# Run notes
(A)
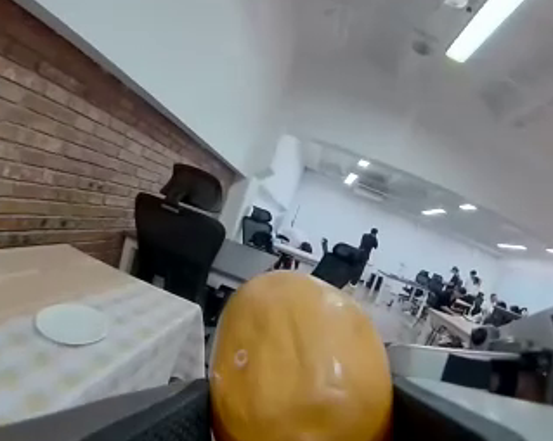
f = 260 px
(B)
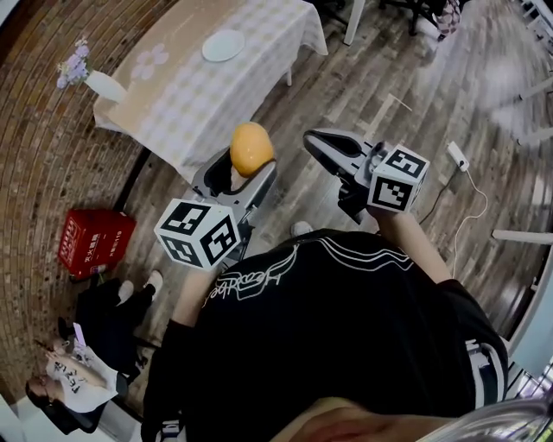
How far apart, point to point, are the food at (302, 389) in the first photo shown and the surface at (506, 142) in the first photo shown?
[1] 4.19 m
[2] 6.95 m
[1] 4.19 m
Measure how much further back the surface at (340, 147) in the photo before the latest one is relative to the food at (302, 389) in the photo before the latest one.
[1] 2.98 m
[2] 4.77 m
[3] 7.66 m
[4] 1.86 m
[1] 2.98 m
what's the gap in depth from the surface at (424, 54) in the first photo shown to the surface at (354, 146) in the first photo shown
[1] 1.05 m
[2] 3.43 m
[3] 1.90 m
[1] 1.05 m
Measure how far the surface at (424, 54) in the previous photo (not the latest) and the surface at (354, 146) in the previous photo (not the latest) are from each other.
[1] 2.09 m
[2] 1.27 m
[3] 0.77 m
[2] 1.27 m
